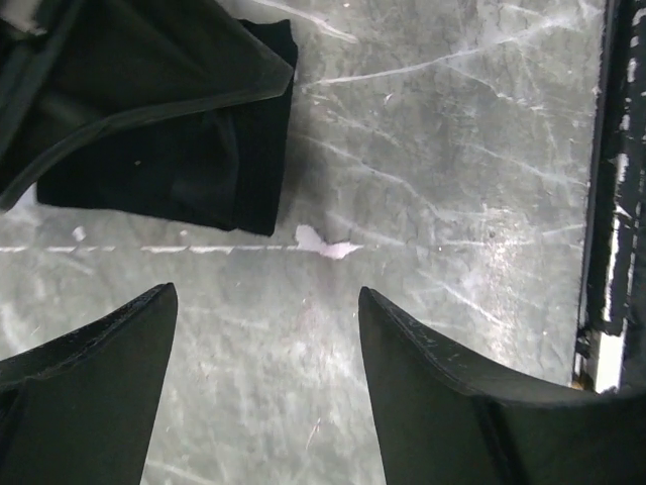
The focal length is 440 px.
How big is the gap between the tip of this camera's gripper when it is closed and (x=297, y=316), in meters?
0.082

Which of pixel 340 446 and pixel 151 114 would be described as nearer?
pixel 151 114

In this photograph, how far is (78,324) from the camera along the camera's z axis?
0.238 meters

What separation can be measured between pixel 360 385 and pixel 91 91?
0.602 ft

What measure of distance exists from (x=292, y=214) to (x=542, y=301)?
5.01 inches

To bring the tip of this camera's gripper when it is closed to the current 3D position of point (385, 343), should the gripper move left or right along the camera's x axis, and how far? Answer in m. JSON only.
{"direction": "right", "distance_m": 0.035}

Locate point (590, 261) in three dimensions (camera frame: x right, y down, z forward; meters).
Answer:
(0.123, 0.009, 0.212)

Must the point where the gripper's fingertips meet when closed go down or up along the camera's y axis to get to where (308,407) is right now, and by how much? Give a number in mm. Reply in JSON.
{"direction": "down", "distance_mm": 71}

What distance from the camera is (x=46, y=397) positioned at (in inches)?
2.59

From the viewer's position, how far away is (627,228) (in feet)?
0.679

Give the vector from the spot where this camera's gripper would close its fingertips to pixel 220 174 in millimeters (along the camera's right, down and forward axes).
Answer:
(-29, -50, 53)

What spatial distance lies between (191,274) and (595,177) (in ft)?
0.651

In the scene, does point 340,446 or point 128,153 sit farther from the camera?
point 340,446

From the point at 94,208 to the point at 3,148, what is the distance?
0.366ft

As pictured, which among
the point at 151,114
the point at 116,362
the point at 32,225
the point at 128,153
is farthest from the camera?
the point at 32,225

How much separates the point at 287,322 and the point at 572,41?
0.599 feet

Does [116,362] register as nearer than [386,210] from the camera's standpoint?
Yes

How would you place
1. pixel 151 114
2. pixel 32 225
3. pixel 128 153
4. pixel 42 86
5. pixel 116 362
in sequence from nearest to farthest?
pixel 116 362, pixel 42 86, pixel 151 114, pixel 128 153, pixel 32 225

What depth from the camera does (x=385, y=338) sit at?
0.376ft

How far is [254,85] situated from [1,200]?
0.332 ft

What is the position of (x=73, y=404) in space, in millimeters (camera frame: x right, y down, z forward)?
(-45, 29, 74)

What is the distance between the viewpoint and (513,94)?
0.661 ft

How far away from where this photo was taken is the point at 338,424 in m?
0.236

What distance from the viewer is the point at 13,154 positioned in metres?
0.121

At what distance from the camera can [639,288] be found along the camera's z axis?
0.211m

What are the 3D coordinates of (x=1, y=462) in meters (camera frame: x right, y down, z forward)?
(-0.045, 0.031, 0.056)

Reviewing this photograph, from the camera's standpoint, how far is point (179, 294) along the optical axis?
0.755ft
